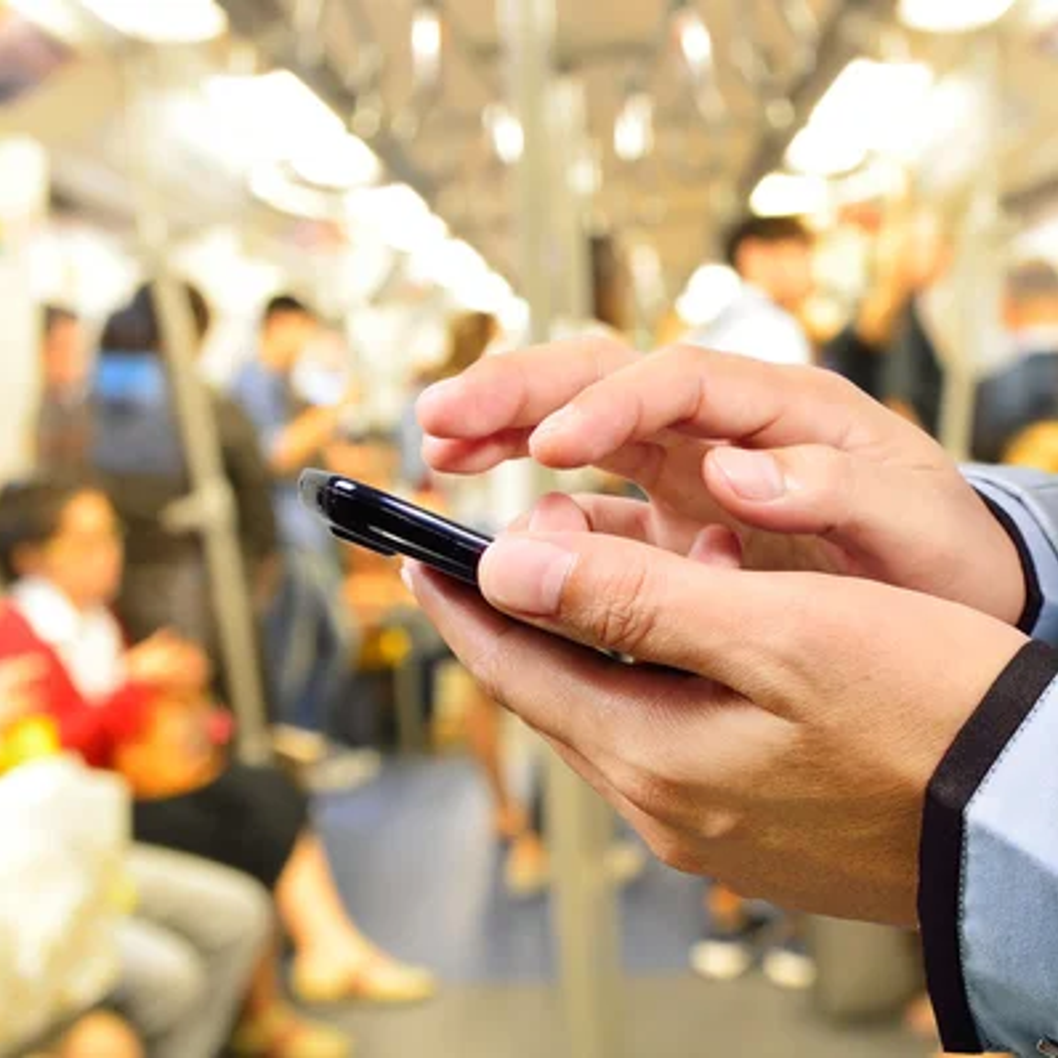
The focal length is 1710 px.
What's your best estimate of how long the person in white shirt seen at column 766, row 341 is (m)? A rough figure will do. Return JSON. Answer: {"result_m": 1.4}
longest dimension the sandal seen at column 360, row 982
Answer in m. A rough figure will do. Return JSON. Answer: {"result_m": 0.3}
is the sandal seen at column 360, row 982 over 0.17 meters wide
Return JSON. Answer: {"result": false}
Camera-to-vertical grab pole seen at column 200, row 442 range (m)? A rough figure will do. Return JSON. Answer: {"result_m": 3.3}
